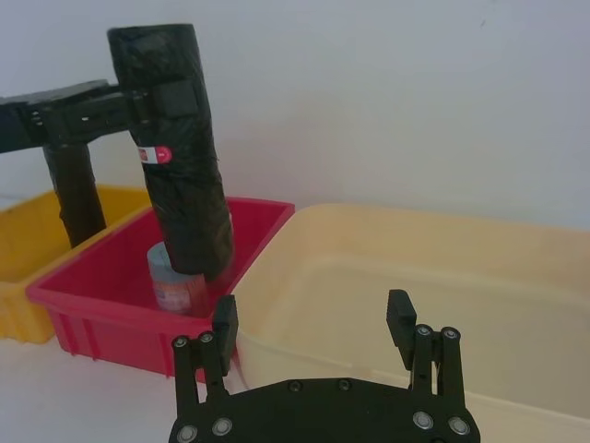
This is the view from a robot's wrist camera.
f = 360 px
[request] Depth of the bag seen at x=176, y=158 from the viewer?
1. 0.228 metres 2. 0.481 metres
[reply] 1.
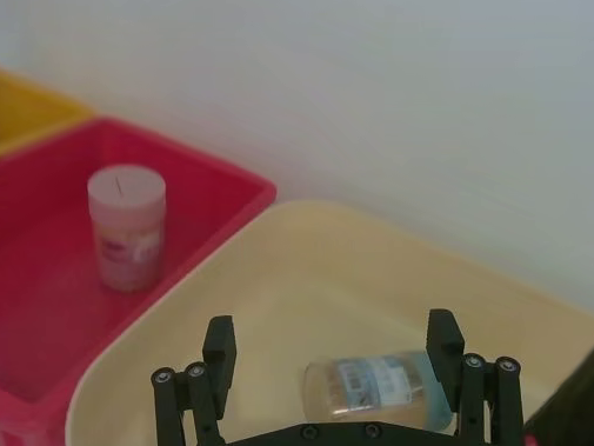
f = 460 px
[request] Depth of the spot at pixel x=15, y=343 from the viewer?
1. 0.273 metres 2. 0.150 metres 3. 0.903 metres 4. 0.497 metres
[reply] 1.
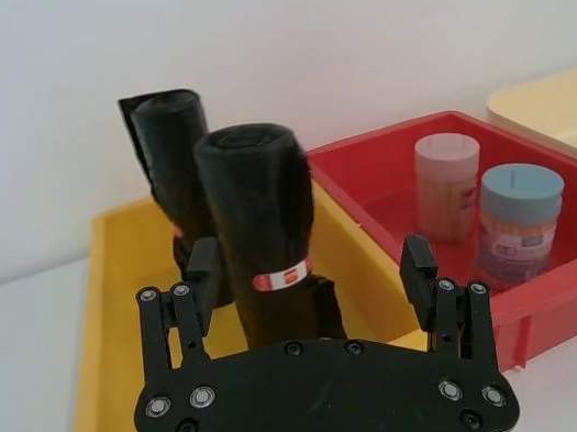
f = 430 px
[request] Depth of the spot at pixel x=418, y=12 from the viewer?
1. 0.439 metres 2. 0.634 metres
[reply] 1.
